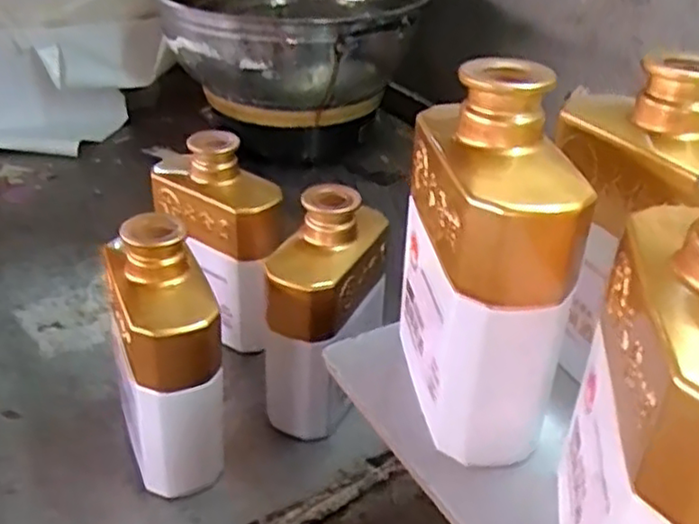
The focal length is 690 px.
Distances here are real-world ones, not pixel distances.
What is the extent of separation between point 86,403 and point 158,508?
0.12 meters

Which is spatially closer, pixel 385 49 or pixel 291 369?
pixel 291 369

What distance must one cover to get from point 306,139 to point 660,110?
528mm

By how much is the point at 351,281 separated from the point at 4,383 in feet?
0.93

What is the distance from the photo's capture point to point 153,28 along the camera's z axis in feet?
2.87

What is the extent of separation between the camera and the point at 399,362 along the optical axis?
37.2cm

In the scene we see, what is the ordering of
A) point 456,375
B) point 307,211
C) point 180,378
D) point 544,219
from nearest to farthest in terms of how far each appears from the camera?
point 544,219
point 456,375
point 180,378
point 307,211

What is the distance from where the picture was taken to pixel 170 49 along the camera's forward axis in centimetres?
76.5

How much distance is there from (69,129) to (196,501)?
613 mm

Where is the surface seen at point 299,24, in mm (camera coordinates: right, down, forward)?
(-51, -241, 705)

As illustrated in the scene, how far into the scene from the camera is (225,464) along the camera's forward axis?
1.544 feet

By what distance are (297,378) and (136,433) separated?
0.11 meters

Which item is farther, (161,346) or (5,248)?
(5,248)

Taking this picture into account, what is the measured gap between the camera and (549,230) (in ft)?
0.84

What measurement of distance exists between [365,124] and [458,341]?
578 mm

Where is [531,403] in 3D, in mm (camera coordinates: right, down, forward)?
(80, 63, 307)

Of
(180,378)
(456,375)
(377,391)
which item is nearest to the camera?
(456,375)

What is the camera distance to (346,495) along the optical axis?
451 mm

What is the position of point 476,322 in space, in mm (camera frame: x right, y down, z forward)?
(50, 24, 273)

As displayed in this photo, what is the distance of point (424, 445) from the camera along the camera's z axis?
1.069 feet

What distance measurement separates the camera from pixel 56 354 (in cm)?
55.2

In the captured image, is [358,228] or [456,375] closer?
[456,375]

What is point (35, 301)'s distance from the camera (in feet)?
2.01
